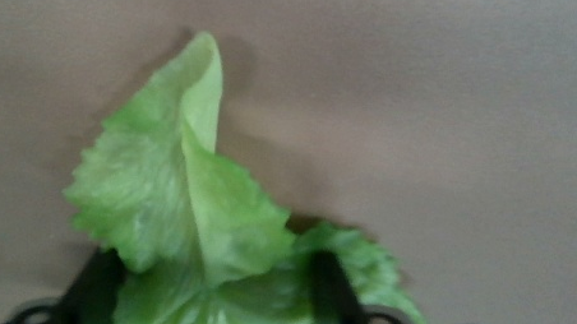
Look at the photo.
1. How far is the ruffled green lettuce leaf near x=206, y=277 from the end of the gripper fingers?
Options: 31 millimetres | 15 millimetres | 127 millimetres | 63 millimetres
31 millimetres
